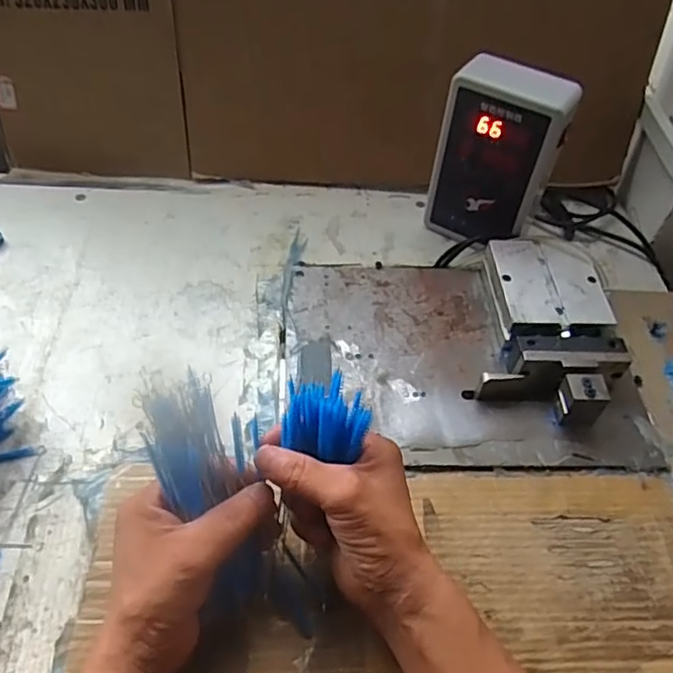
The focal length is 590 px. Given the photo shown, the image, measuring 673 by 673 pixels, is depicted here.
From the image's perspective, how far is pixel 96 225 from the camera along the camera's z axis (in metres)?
0.657

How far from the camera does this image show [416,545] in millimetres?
355

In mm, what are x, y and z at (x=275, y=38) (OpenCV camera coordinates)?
(-68, -331, 659)

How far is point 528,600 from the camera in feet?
1.385

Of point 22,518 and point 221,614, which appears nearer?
point 221,614

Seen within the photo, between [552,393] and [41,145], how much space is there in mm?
642

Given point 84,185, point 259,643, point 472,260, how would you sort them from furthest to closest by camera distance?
1. point 84,185
2. point 472,260
3. point 259,643

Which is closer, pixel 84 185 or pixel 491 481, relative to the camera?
pixel 491 481

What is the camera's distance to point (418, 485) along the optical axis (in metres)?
0.471

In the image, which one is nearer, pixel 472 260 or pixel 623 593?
pixel 623 593

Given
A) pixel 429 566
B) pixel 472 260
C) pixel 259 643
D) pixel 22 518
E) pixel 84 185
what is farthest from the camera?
pixel 84 185

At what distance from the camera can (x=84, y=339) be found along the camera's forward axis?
21.88 inches

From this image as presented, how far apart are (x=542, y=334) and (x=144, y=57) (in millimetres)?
521

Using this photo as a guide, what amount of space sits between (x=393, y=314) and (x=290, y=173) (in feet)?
0.870

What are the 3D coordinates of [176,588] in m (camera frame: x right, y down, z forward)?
(-0.092, 0.145, 0.342)

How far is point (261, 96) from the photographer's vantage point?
2.258ft

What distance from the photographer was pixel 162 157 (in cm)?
70.9

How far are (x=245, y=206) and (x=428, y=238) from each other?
21.4cm

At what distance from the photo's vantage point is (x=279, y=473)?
1.204ft

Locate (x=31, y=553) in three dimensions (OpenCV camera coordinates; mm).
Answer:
(-219, 156, 426)

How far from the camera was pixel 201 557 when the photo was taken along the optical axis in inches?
13.68

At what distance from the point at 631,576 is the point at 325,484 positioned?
25.3 centimetres

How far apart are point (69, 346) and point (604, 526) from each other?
0.484 m
